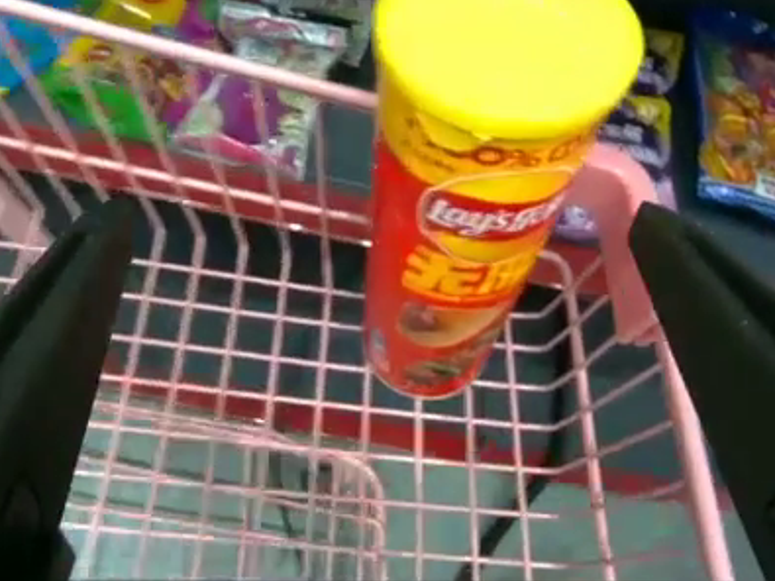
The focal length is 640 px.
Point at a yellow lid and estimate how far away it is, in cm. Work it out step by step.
Location: (507, 26)
Edge pixels: (375, 41), (642, 41)
Apparent size = 642 - 375 = 267 px
True size ≈ 6.7 cm
Depth = focal length × true size / apparent size = 640 × 6.7 / 267 = 16.1 cm
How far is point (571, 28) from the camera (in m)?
0.162
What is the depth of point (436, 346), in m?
0.265
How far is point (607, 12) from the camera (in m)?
0.163
